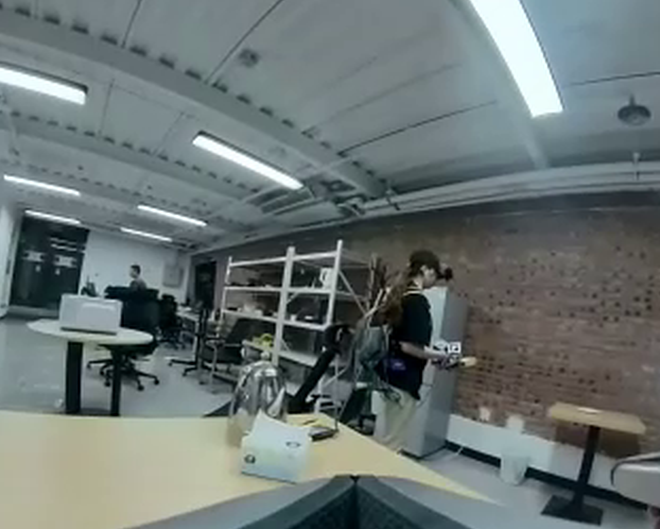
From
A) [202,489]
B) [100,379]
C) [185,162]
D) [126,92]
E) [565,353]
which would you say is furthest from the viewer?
[185,162]

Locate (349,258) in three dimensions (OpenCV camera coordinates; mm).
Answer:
(218, -77, 3689)

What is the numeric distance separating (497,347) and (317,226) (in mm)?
3047

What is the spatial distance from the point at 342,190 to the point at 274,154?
3.175 feet

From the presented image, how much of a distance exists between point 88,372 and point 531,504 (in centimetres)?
474.9

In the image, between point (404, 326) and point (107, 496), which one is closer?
point (107, 496)

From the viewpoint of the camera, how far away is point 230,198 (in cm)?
456.9

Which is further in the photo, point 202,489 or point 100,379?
point 100,379

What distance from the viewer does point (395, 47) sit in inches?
75.89

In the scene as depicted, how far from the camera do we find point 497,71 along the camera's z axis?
174.2cm

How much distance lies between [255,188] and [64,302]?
3138 mm

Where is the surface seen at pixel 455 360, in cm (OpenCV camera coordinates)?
(68.9, 51.1, 161.9)

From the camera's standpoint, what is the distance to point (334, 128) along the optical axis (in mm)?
2972

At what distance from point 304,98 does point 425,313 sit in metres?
2.015

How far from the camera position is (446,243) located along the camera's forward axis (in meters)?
3.278

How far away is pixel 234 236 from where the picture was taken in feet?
18.740

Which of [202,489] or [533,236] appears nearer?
[202,489]

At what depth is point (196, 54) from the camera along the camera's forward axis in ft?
7.084

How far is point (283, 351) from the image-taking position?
13.230ft

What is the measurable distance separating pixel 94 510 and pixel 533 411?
9.657 ft

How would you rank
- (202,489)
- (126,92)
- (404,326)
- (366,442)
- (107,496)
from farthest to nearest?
(126,92), (404,326), (366,442), (202,489), (107,496)

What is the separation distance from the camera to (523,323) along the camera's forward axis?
250.5 centimetres

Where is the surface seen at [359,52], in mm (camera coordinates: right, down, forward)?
(183, -1442, 2029)
